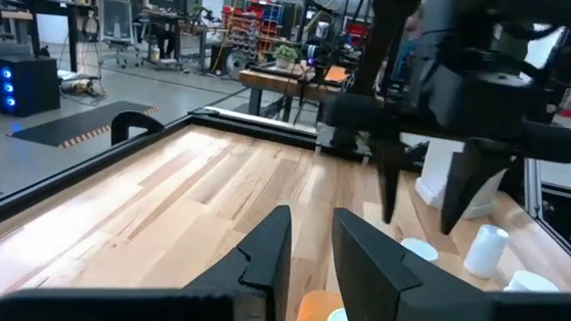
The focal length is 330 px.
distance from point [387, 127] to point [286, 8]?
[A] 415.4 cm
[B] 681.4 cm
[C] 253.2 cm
A
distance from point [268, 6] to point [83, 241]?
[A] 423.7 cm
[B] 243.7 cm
A
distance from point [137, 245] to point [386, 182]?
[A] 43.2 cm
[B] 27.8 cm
B
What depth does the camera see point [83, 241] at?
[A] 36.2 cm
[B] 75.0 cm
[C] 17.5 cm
A
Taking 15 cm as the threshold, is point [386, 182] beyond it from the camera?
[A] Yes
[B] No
A
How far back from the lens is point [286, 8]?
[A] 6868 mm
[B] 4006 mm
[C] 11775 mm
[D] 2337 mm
B
